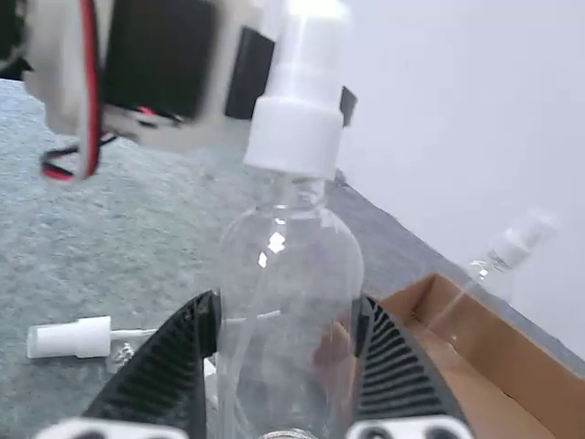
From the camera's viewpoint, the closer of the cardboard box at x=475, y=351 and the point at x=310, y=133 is the point at x=310, y=133.
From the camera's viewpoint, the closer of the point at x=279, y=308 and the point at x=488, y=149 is the point at x=279, y=308.
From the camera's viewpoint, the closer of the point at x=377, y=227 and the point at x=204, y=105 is the point at x=204, y=105.
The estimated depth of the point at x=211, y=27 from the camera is 4.3 inches.
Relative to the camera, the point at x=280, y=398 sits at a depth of 4.6 inches.
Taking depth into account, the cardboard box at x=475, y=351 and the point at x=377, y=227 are 9.2 inches apart.
